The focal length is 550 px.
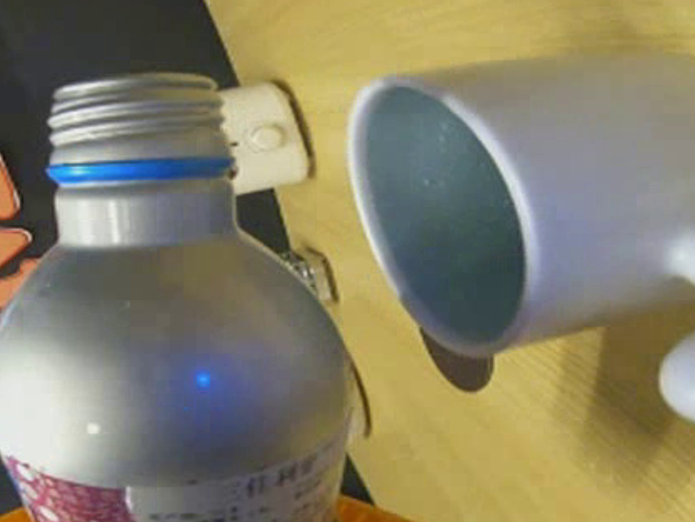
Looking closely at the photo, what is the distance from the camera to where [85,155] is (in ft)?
0.25

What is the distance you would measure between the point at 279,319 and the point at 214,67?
2.333ft

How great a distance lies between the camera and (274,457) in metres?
0.08

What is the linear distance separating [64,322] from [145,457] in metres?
0.03

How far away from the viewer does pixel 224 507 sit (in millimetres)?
77

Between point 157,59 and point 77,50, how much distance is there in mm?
111

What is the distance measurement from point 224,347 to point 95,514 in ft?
0.13

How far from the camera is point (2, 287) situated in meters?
0.71

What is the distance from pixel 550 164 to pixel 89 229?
0.247 feet

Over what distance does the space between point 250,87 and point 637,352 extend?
1.335 ft

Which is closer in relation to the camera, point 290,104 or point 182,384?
point 182,384

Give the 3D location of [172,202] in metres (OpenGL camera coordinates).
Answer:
(-0.027, 0.011, -0.082)

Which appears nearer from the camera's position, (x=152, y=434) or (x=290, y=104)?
(x=152, y=434)

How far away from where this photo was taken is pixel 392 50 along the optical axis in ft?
0.94

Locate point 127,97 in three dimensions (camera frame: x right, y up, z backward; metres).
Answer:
(-0.032, 0.030, -0.077)

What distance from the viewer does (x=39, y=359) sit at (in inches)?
2.79

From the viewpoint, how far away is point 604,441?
21.6cm

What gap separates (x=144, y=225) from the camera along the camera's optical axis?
0.08 metres

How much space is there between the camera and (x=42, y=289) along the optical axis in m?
0.08

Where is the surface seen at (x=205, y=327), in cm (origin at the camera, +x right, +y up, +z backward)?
(-2.1, -1.1, -7.8)
